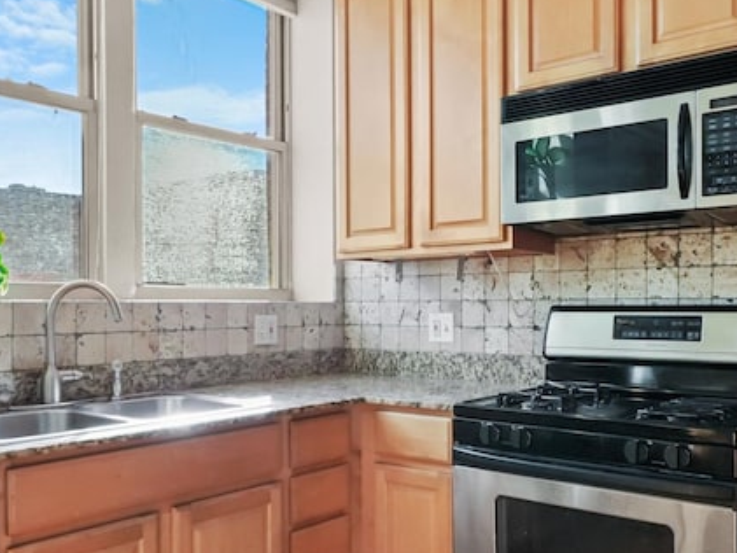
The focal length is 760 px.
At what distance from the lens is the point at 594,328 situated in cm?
248

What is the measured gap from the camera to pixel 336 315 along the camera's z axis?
320 cm

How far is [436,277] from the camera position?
2.95 metres

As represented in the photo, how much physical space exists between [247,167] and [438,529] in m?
1.68

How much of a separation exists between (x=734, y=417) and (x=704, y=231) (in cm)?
67

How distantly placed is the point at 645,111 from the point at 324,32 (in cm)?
160

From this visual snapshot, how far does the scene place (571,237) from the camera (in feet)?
8.54

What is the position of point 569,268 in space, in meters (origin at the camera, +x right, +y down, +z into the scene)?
(0.69, -0.03, 2.61)

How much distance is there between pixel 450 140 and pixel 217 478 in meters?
1.33

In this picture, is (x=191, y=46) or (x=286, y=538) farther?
(x=191, y=46)

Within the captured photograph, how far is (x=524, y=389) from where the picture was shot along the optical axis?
253cm

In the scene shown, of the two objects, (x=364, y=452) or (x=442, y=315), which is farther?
(x=442, y=315)

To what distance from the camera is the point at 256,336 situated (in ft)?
9.39

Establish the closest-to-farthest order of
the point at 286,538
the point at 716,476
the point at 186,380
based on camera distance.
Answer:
the point at 716,476 < the point at 286,538 < the point at 186,380

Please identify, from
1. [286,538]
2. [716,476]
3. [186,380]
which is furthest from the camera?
[186,380]

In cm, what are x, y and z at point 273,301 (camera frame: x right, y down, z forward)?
(-38, 10, 304)

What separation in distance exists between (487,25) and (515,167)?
19.5 inches

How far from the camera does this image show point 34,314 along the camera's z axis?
2.21 meters

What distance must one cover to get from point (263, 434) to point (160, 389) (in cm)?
59

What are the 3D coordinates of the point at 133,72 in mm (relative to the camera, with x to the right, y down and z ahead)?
(-823, -714, 2691)

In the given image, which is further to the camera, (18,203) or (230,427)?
(18,203)

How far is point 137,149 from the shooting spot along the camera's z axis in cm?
270

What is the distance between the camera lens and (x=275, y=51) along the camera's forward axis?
3343 millimetres
